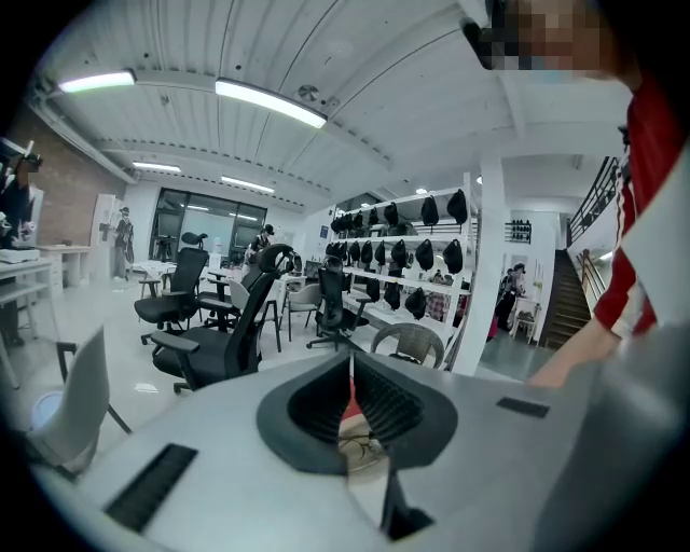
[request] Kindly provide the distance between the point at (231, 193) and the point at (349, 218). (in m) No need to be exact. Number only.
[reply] 3.82
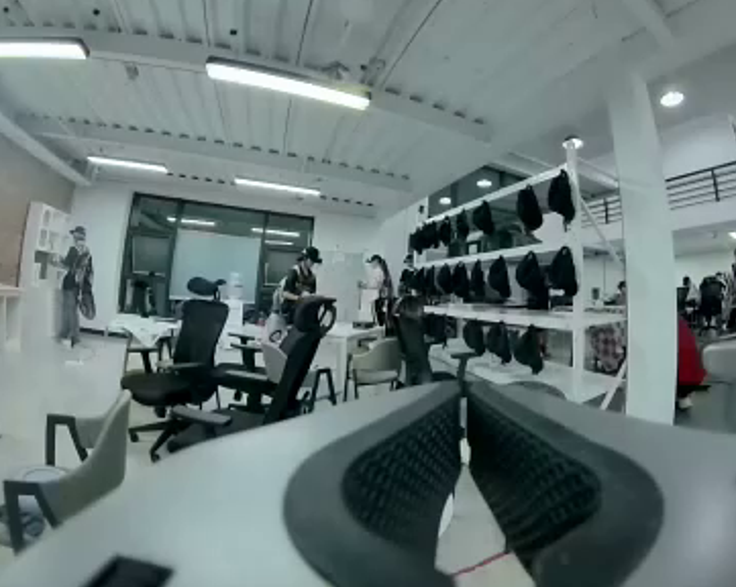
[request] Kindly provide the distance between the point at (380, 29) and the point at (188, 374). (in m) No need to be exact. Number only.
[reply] 2.58
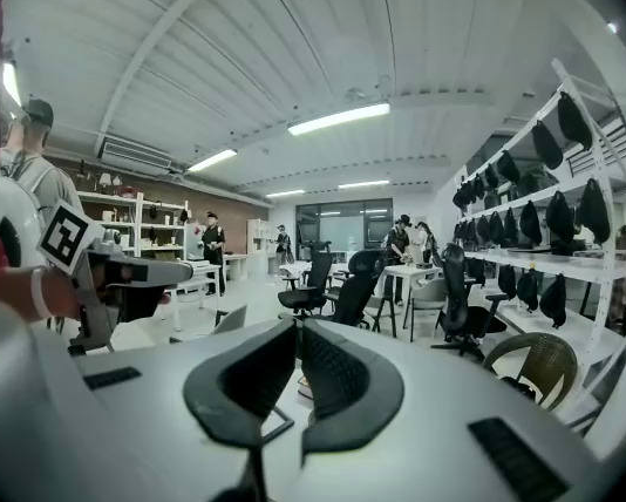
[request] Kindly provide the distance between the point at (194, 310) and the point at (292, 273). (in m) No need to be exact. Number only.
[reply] 1.79
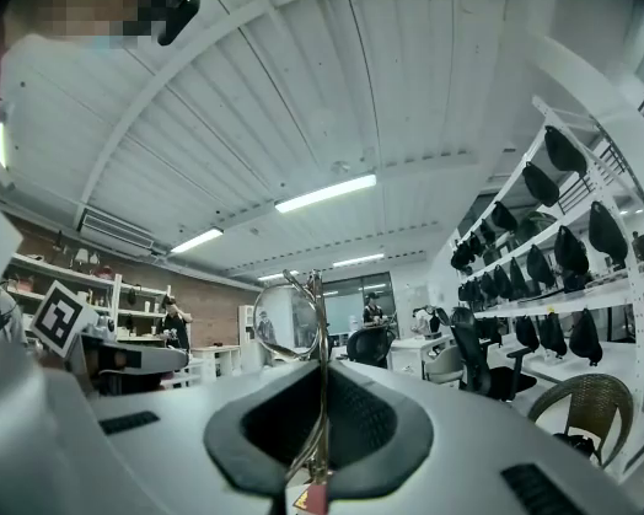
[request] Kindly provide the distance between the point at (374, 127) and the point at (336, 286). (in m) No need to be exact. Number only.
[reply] 4.13
